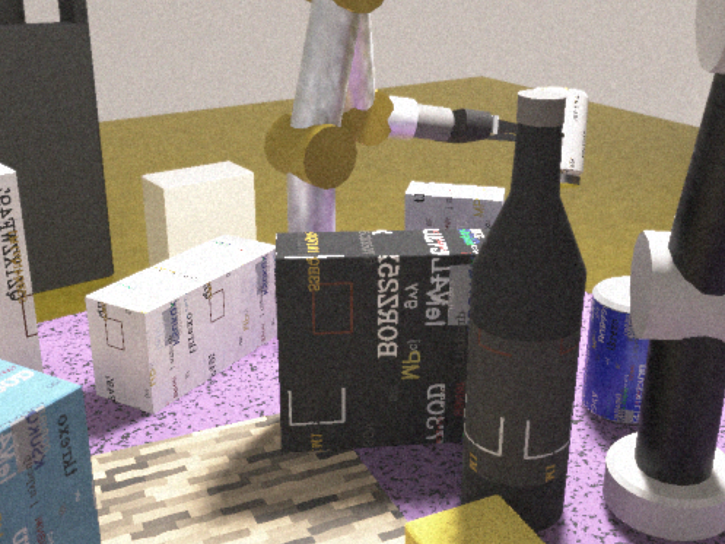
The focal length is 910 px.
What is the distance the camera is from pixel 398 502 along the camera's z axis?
669mm

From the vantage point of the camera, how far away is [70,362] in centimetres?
87.4

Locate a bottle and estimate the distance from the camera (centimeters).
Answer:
[525, 331], 57.2 centimeters

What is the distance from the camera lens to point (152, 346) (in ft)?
2.52

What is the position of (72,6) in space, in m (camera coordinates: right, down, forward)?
(-0.844, -0.778, 2.761)

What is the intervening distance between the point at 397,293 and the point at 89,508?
0.946 ft

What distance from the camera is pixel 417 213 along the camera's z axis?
0.84 metres

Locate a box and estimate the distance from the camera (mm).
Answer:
(181, 321), 792 mm

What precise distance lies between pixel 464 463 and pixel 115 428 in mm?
297

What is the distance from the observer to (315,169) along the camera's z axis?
0.91 metres

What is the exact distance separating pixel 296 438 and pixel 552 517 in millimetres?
209

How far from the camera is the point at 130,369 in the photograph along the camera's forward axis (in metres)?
0.78

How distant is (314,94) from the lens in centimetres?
90.5

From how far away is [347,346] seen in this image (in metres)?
0.70

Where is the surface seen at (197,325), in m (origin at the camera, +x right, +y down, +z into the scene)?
(-0.141, 0.047, 0.811)
